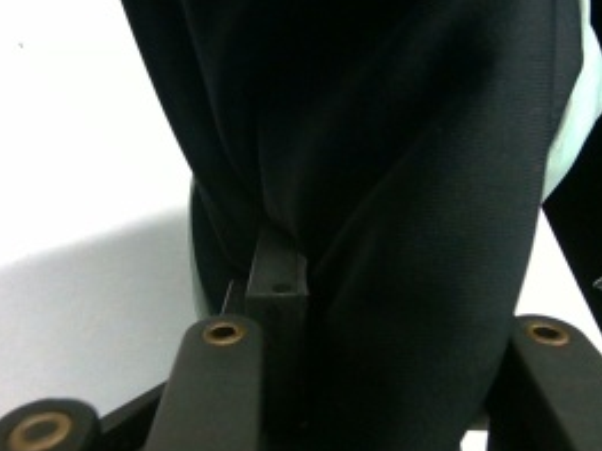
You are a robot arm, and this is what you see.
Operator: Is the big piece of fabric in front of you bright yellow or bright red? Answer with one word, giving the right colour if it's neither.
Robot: Black
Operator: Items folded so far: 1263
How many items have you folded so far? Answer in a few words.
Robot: 1263 items
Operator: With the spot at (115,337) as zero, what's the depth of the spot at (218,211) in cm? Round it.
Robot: -10
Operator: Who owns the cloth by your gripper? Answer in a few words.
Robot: Can't tell from the photo.
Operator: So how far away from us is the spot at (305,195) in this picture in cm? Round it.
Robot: 8
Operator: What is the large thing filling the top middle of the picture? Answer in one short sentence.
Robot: It's a piece of dark fabric, probably a garment.
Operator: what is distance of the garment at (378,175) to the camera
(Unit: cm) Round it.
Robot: 7
